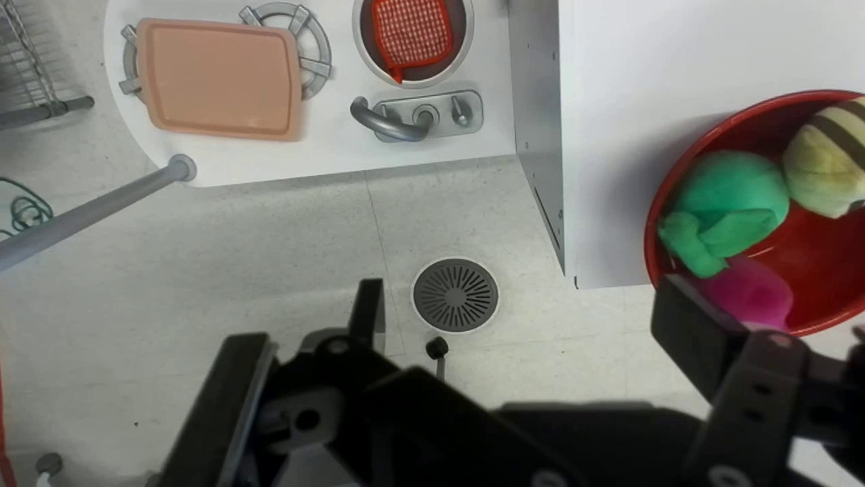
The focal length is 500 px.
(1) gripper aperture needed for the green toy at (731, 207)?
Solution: approximately 54 mm
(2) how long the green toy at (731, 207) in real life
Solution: approximately 77 mm
